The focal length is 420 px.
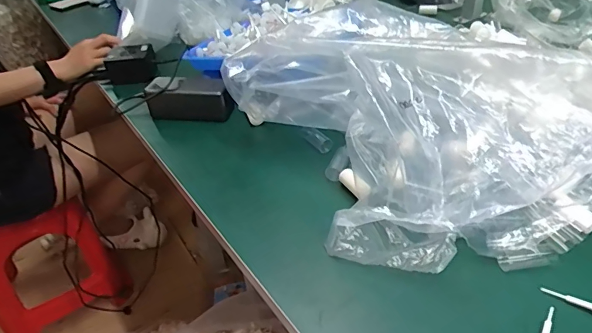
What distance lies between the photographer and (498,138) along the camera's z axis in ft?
1.318

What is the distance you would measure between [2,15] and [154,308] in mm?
1782

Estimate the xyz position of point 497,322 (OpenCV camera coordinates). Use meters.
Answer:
(0.171, 0.132, 0.358)

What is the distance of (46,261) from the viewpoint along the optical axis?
1438 millimetres

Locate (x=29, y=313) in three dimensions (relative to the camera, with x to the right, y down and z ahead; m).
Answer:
(-0.701, 0.387, 1.111)

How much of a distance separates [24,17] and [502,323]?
2.370 m

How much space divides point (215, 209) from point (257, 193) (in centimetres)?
5.4

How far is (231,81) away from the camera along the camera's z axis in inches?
20.97

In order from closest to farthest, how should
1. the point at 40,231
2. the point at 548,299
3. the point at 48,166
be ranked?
1. the point at 548,299
2. the point at 48,166
3. the point at 40,231

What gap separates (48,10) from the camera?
1185 mm

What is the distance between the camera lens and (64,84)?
31.61 inches

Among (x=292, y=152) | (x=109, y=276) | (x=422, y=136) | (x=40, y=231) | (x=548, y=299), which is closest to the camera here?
(x=548, y=299)

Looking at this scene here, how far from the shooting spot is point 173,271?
1298 millimetres

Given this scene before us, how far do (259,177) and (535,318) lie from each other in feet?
1.093

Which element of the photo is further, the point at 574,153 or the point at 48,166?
the point at 48,166

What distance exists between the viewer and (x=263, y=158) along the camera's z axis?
579 mm

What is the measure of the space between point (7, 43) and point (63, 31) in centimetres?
127.4

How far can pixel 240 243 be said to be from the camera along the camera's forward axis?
1.491ft

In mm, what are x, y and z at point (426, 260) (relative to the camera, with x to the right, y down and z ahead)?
(123, 88, 399)

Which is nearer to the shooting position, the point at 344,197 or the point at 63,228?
the point at 344,197

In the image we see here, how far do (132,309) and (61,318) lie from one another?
0.183 m

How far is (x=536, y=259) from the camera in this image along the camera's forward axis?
404mm

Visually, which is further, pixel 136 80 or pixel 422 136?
pixel 136 80
